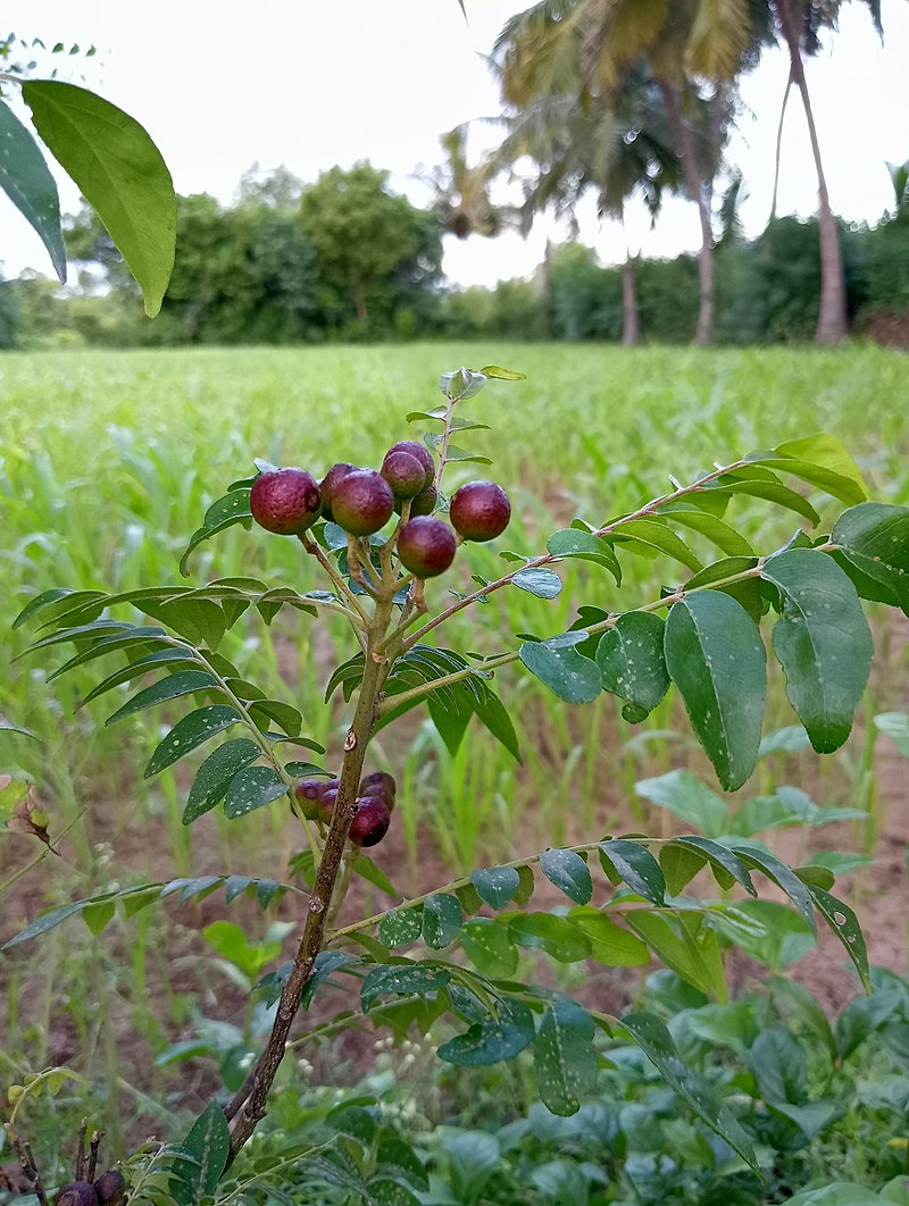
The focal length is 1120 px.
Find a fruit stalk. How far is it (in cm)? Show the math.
Position in the image: (322, 889)
Edges: (230, 1160), (389, 600)
Apparent size = sqrt((389 - 230)**2 + (1160 - 600)**2) = 582 px
True size ~ 11.8 cm
Depth = focal length * true size / apparent size = 1120 * 11.8 / 582 = 22.7 cm
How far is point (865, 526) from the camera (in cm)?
21.1
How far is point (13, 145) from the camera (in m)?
0.15
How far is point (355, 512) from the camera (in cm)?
19.5
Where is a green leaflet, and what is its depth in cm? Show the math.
Position in the image: (819, 643)
Edges: (806, 549), (836, 746)
Apparent size = sqrt((836 - 806)**2 + (746 - 549)**2) = 199 px
True size ~ 3.5 cm
Depth = focal length * true size / apparent size = 1120 * 3.5 / 199 = 19.7 cm
